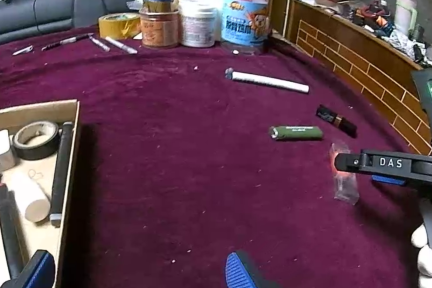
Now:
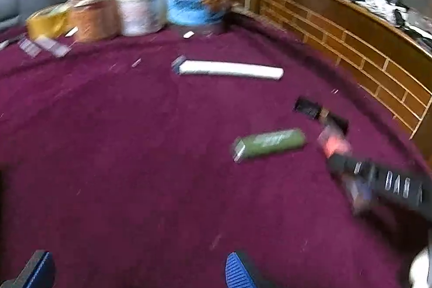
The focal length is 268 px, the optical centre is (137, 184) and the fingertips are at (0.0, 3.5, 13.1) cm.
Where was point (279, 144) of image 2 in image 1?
[305, 132]
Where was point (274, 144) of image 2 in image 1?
[301, 131]
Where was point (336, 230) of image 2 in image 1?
[345, 212]
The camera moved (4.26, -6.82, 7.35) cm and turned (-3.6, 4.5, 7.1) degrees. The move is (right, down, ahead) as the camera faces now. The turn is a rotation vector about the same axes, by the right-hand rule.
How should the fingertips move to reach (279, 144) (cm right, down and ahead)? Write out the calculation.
Match in image 1: (305, 132)
Lens distortion: too large to triangulate
Estimated depth ≈ 22.9 cm
Right of the camera ≈ 13.6 cm
Down from the camera ≈ -3.7 cm
Offset = (right, down, depth) - fingertips = (13.6, -3.7, 22.9) - (0.0, 3.5, 13.1) = (13.6, -7.2, 9.8) cm
Between the fingers? no
